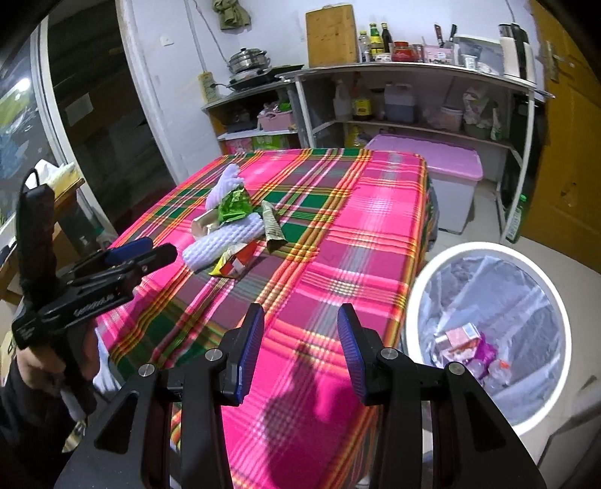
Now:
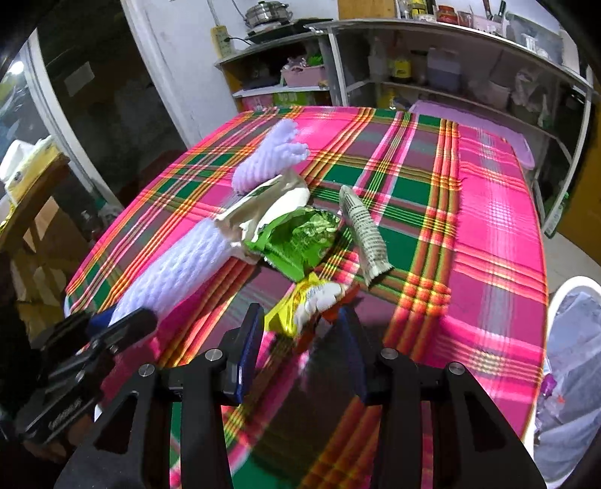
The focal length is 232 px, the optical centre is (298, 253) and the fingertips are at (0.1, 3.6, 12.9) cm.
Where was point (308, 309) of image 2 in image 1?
[229, 253]
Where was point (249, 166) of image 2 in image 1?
[214, 193]
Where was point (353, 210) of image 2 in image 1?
[264, 211]
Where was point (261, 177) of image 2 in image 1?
[219, 199]
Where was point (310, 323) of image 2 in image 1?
[229, 259]
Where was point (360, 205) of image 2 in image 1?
[269, 208]
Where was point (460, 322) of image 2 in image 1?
[323, 265]
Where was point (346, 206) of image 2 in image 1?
[262, 211]
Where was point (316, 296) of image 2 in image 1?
[234, 248]
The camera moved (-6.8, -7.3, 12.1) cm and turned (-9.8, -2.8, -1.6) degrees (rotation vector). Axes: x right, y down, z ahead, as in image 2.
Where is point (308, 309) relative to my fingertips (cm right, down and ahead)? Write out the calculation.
Same point in image 1: (229, 253)
Lens distortion: small
Without the rotation = (229, 253) rotated by (9.8, 2.8, 1.6) degrees = (241, 211)
Parallax in y = 211 − 309 = -98 px
Pixels from centre = 211 − 253 = -42 px
Depth = (focal length × move down − pixels from centre × move ahead) / parallax = (232 × (-7.3) − (-42) × 12.1) / (-98) = (-1693.6 − (-508.2)) / (-98) = -1185.4 / (-98) = 12.1 cm
Right of the camera = (x − centre x) × depth / focal length = (308 − 298) × 12.1 / 232 = 0.5 cm
Down from the camera = (y − centre y) × depth / focal length = (309 − 253) × 12.1 / 232 = 2.9 cm
From the fingertips = (right, down, depth) − fingertips = (0.5, 2.9, 12.1) − (0.1, 3.6, 12.9) = (0.4, -0.7, -0.8) cm
If I closed now, would that point be between the fingertips? yes
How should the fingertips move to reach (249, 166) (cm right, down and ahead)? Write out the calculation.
Same point in image 1: (214, 193)
Lens distortion: too large to triangulate
Depth ≈ 20.1 cm
Right of the camera ≈ -4.5 cm
Down from the camera ≈ -8.0 cm
From the fingertips = (right, down, depth) − fingertips = (-4.5, -8.0, 20.1) − (0.1, 3.6, 12.9) = (-4.6, -11.6, 7.2) cm
If I closed now, would that point be between the fingertips? no
